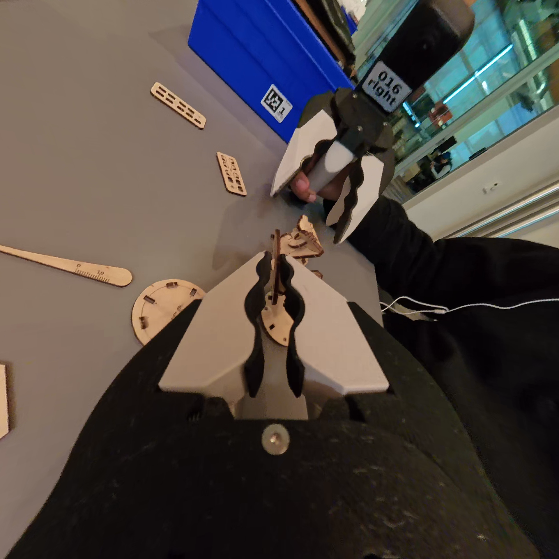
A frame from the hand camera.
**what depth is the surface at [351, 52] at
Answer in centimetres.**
119.5 centimetres

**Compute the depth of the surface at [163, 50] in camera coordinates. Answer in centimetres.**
27.7 centimetres

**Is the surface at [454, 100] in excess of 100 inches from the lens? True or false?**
true

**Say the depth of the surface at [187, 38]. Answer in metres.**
0.327 metres

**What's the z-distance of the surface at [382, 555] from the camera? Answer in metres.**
0.037 metres

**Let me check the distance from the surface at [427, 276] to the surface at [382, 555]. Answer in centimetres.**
42.6 centimetres

